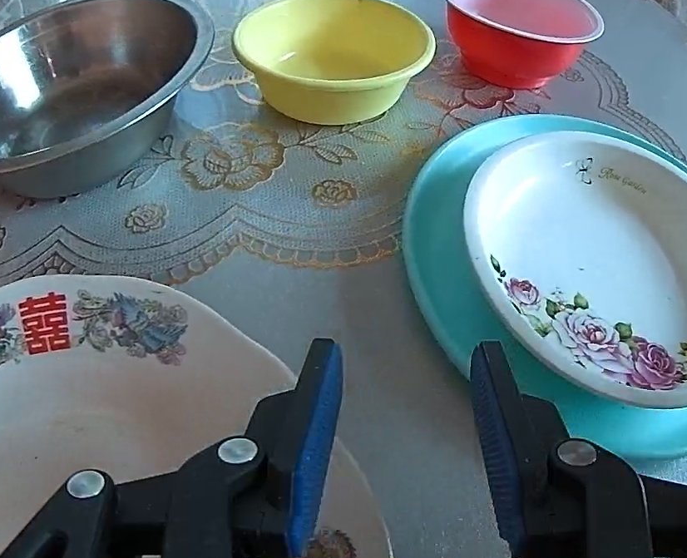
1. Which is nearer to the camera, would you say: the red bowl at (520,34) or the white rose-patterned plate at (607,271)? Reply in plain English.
The red bowl at (520,34) and the white rose-patterned plate at (607,271) differ in depth, and the closer of them is the white rose-patterned plate.
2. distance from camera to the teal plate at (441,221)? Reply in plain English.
From the lens, the teal plate at (441,221) is about 227 mm away.
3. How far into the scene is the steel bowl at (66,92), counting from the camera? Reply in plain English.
The picture puts the steel bowl at (66,92) at a depth of 277 mm.
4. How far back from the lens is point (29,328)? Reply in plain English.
The camera's distance to point (29,328) comes out to 161 mm.
